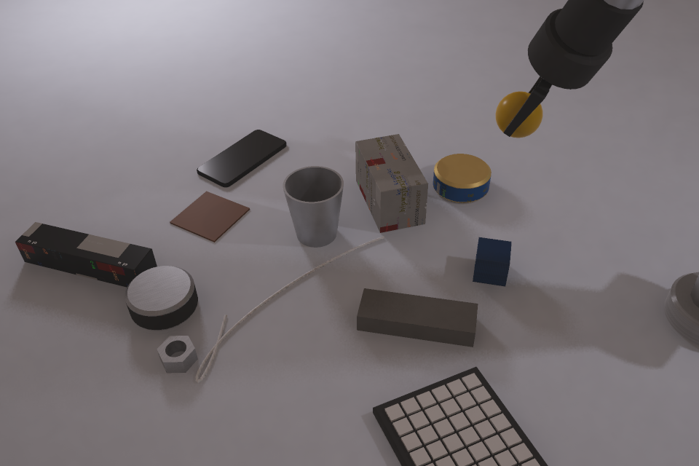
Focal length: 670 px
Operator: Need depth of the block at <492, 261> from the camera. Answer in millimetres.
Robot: 843 millimeters.
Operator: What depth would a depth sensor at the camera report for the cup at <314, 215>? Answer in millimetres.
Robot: 880 millimeters.
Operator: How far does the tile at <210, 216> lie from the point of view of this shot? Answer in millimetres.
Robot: 979 millimeters.
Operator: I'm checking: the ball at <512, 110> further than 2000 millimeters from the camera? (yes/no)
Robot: No.
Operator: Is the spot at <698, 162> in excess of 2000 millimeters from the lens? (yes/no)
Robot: No.
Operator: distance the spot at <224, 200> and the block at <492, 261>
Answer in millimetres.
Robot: 411 millimeters.
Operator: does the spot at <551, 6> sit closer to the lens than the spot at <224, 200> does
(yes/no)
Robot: No.
